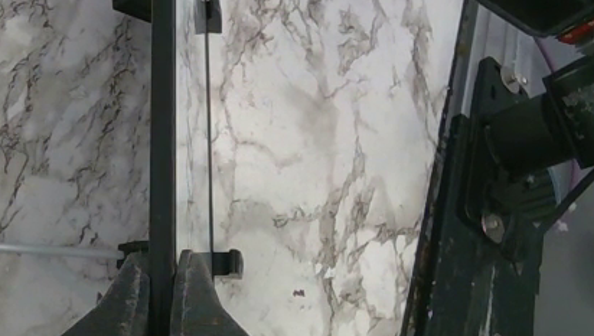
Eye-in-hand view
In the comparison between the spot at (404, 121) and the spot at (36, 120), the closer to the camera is the spot at (36, 120).
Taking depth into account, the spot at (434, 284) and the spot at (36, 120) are 13 inches apart.
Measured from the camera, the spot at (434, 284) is 19 inches away.
